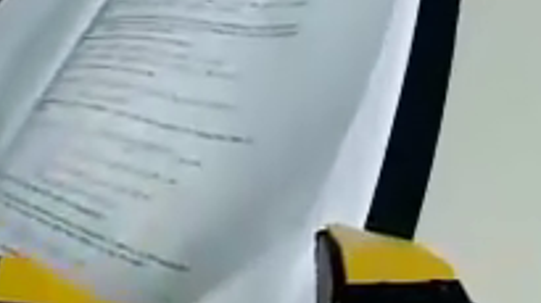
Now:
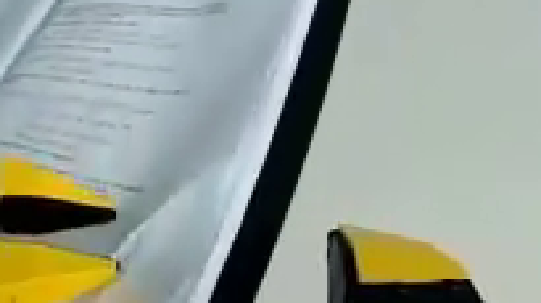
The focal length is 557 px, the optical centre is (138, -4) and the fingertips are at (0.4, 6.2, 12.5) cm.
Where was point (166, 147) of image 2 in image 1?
[220, 213]
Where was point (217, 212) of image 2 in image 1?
out of view
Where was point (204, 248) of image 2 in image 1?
out of view
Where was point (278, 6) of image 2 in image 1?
[364, 28]
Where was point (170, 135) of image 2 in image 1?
[225, 198]
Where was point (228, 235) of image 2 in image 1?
out of view
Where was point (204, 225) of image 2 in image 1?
out of view
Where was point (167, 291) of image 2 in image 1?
out of view
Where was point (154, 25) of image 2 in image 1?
[210, 45]
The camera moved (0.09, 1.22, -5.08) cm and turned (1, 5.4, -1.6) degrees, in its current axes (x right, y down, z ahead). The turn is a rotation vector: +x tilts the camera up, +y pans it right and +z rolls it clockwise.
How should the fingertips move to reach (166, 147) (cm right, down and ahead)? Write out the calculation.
Same point in image 1: (220, 213)
Lens distortion: too large to triangulate
Depth: about 22.0 cm
Right of the camera: about 1.2 cm
Down from the camera: about 6.1 cm
From the fingertips = (right, down, depth) - fingertips = (1.2, 6.1, 22.0) - (0.4, 6.2, 12.5) = (0.8, -0.1, 9.5) cm
If I closed now, would that point be between the fingertips? no
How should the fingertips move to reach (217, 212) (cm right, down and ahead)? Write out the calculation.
Same point in image 1: out of view, so can't triangulate
Depth: about 18.4 cm
Right of the camera: about 2.8 cm
Down from the camera: about 7.6 cm
From the fingertips = (right, down, depth) - fingertips = (2.8, 7.6, 18.4) - (0.4, 6.2, 12.5) = (2.4, 1.4, 5.9) cm
If I closed now, would that point be between the fingertips? no
